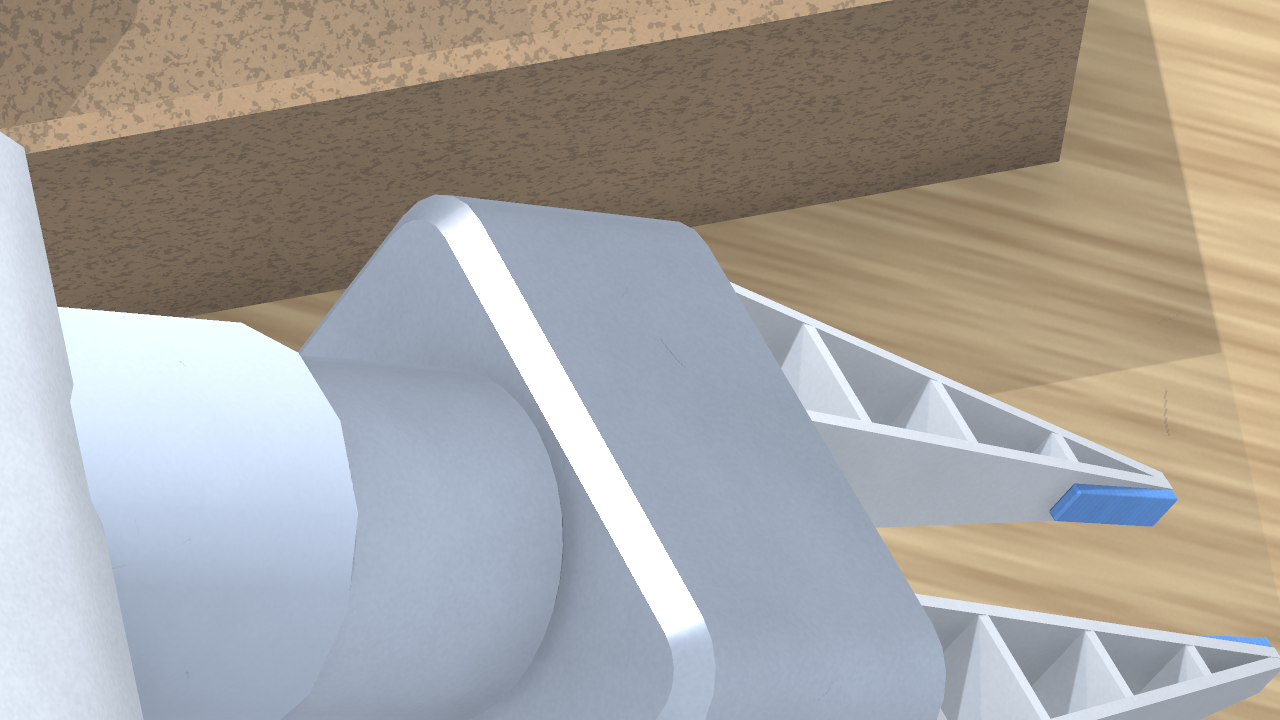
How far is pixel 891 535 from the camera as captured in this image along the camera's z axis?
0.980 meters

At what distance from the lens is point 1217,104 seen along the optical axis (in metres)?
1.004

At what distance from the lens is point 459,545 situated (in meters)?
0.649

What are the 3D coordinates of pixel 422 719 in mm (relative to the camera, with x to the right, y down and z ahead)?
(-31, 51, 669)

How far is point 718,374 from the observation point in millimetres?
698

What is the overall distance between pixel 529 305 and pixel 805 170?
0.300m

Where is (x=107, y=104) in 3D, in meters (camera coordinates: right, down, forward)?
(-0.114, -0.055, 1.007)

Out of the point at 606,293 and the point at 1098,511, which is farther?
the point at 1098,511

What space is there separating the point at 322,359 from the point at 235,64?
1.176ft

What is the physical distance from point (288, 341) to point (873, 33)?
16.3 centimetres

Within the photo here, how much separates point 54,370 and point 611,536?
9.5cm

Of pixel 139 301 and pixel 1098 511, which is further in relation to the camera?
pixel 139 301

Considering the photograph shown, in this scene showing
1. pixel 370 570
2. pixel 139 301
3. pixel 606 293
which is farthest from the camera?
pixel 139 301

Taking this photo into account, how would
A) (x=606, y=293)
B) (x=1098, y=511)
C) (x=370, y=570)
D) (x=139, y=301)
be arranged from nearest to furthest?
1. (x=370, y=570)
2. (x=606, y=293)
3. (x=1098, y=511)
4. (x=139, y=301)

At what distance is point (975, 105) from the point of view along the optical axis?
3.131ft

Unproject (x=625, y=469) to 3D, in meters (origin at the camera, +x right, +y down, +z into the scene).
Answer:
(-0.002, 0.015, 0.666)

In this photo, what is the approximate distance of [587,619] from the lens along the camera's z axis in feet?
2.173

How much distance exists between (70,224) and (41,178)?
0.099ft

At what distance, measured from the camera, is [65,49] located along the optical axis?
1.011m

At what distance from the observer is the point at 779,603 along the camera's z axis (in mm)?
665

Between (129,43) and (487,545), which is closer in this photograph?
(487,545)

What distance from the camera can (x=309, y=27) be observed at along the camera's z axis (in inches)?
39.80

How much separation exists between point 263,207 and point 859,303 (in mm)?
135
